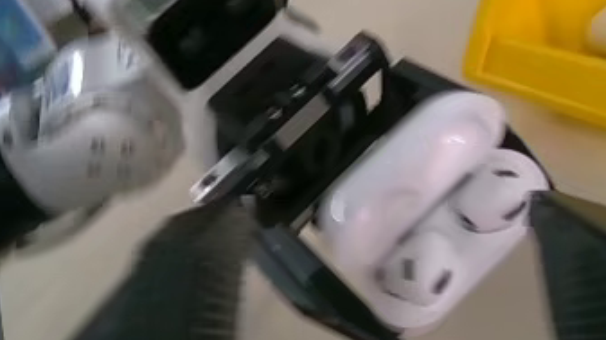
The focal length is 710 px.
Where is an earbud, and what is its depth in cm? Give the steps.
Pixel: (423, 268)
Endpoints: (397, 296), (449, 244)
Span in pixels = sqrt((449 - 397)^2 + (296 - 244)^2) = 74 px
Real span: about 1.9 cm
Depth = focal length * real span / span in pixels = 710 * 1.9 / 74 = 18.2 cm
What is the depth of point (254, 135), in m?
0.21
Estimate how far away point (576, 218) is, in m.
0.09
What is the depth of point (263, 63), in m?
0.23
